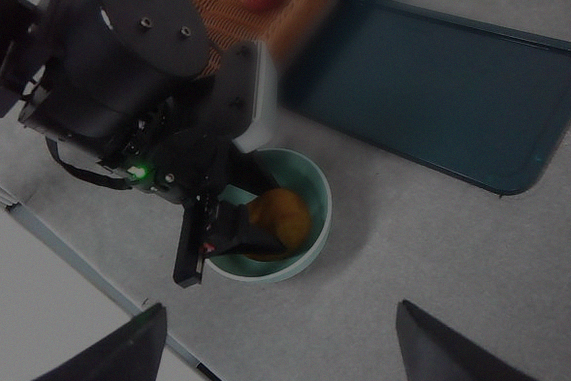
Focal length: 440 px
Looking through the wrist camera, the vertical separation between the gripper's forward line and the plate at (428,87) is 3.0 centimetres up.
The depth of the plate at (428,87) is 42.0 centimetres.
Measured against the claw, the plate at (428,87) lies right.
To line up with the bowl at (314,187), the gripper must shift right.
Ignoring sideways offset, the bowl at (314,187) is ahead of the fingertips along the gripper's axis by 25.9 centimetres.
